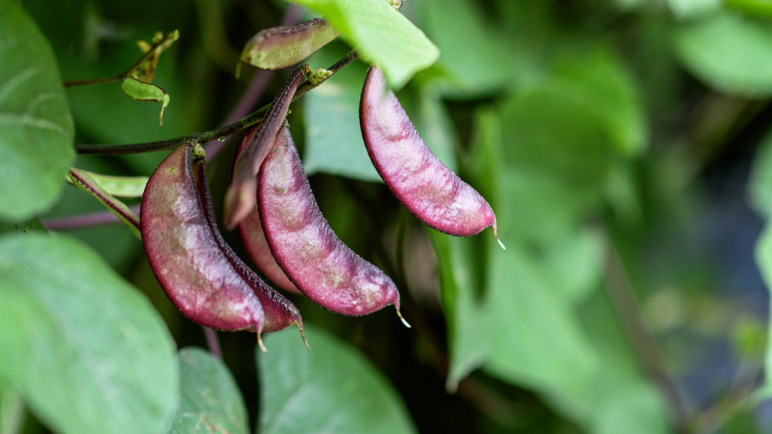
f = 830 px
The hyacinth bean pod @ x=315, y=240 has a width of 0.8 in.
